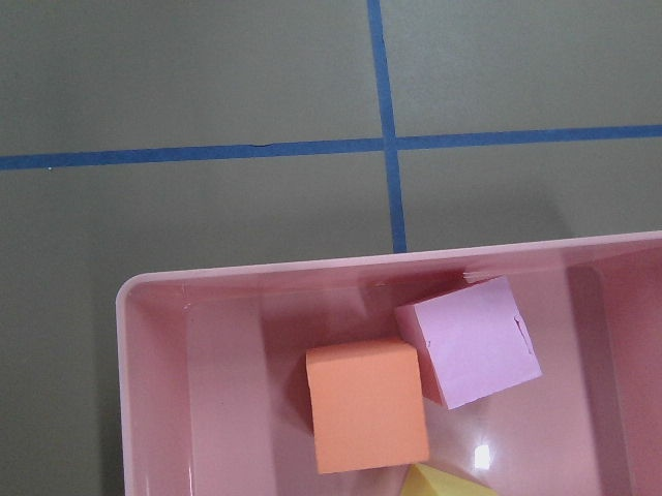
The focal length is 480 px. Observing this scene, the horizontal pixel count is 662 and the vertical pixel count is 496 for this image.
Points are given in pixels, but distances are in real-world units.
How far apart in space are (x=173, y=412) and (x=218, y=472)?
2.46 inches

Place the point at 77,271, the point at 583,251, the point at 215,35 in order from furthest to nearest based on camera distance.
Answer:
the point at 215,35, the point at 77,271, the point at 583,251

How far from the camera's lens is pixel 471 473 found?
33.4 cm

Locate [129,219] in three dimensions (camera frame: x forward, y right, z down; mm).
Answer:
(341, -143, -22)

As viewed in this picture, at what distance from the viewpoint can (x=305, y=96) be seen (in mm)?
362

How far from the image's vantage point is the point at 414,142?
1.197ft

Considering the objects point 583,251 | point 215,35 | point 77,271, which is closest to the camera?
point 583,251

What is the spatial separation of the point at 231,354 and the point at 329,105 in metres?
0.196

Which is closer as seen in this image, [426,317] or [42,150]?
[426,317]

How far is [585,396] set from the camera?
0.348m

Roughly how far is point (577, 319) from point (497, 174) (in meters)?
0.124

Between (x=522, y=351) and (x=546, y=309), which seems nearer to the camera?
(x=522, y=351)

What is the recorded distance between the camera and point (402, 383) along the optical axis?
0.909ft

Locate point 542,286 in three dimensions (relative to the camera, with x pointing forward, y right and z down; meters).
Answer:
(0.355, 0.156, 0.027)

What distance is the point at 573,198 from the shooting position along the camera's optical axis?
36.9 centimetres

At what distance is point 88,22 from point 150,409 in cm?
28.7

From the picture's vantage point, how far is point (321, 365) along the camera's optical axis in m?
0.276

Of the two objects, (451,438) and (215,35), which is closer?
(451,438)

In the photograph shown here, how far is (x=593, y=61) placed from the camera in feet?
1.262

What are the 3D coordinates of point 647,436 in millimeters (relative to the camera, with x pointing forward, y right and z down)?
(329, 218, 129)

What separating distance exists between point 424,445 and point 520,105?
0.866 ft

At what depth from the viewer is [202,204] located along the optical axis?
13.62 inches

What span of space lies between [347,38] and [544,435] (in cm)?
32.8
